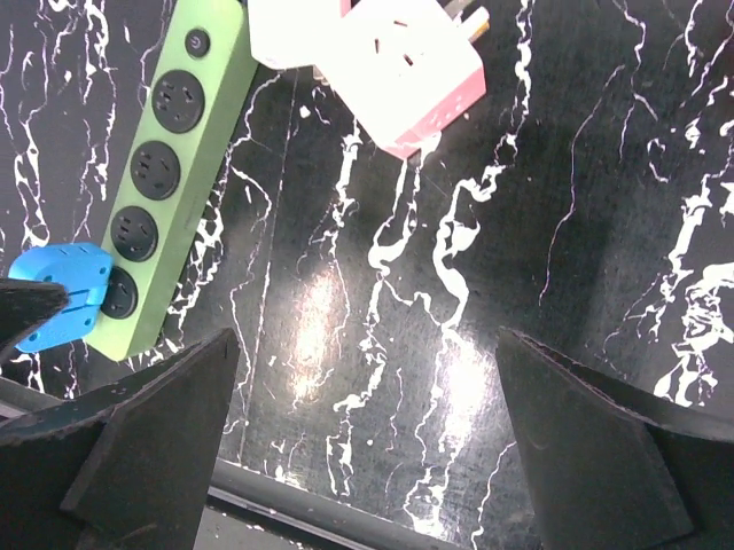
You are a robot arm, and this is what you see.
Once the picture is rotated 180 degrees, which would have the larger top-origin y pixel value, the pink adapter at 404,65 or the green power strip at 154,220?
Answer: The pink adapter
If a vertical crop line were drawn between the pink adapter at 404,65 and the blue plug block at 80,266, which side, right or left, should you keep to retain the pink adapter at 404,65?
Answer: Right
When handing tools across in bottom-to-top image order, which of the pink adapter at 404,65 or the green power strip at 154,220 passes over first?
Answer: The green power strip
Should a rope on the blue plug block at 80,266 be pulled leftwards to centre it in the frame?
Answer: No
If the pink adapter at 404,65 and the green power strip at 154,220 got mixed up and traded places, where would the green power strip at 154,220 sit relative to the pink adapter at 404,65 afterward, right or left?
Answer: Right
